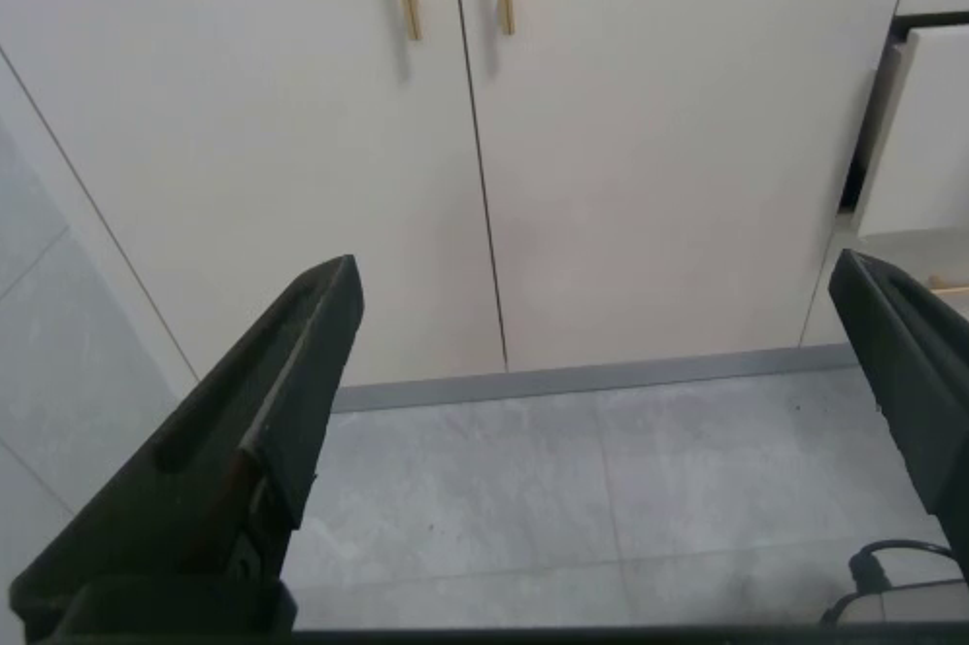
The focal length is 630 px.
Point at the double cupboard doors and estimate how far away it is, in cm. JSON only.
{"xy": [517, 140], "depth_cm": 65.2}
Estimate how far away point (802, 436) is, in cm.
89.7
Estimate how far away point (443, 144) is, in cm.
64.7
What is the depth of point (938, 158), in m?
0.708
